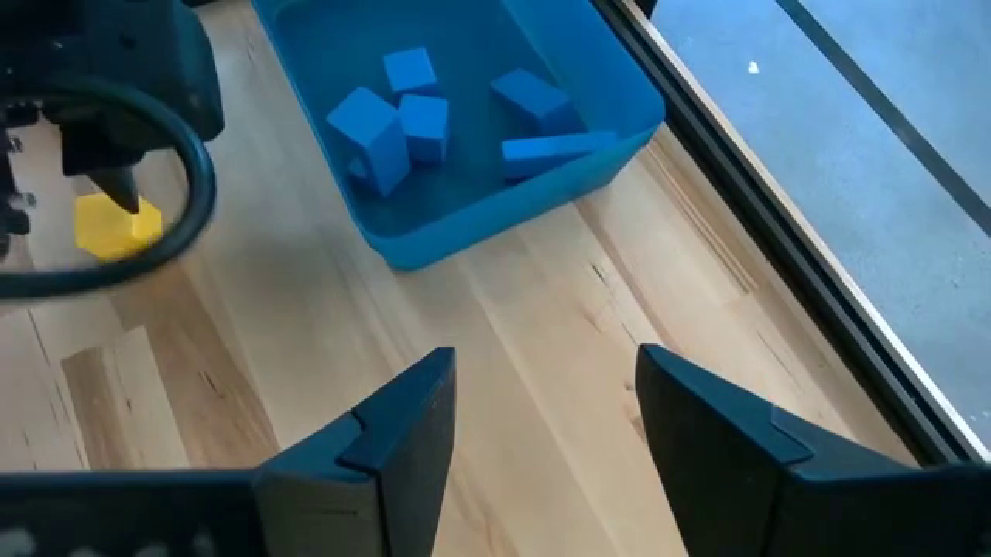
Question: The blue bin at pixel [463, 217] within 14 inches of the fingers' ends?
Answer: Yes.

